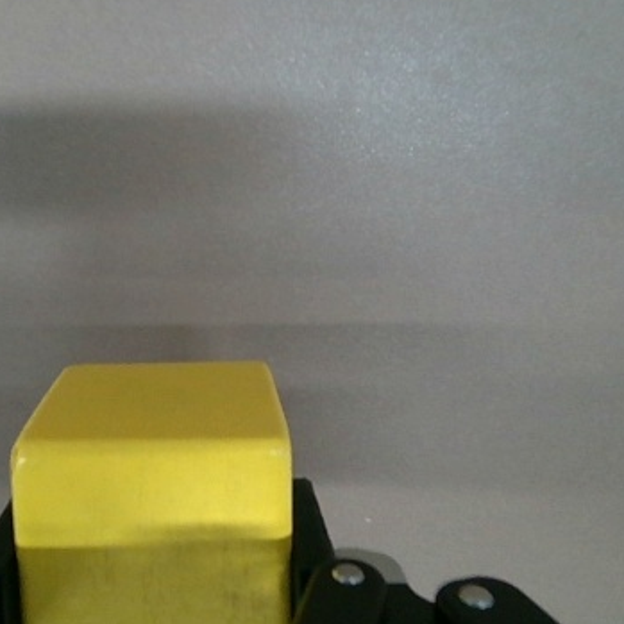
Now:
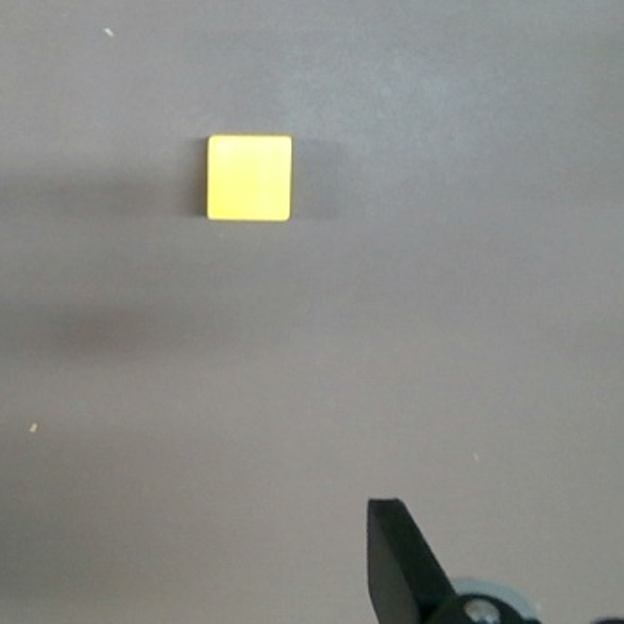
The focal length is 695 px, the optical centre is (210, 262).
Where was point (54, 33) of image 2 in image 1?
out of view
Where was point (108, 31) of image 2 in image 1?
out of view
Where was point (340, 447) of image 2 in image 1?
out of view
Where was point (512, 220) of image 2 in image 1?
out of view
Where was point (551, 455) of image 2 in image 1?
out of view
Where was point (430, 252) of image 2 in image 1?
[602, 516]
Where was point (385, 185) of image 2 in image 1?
[506, 379]
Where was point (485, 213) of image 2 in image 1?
out of view
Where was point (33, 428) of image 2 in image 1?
out of view
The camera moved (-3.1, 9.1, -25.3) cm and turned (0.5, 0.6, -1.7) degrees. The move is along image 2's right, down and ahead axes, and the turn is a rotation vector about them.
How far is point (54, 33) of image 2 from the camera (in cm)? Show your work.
Match in image 1: out of view, so can't triangulate
Estimated depth ~ 44.9 cm
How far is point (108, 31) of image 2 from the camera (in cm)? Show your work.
Match in image 1: out of view, so can't triangulate
Estimated depth ~ 44.8 cm
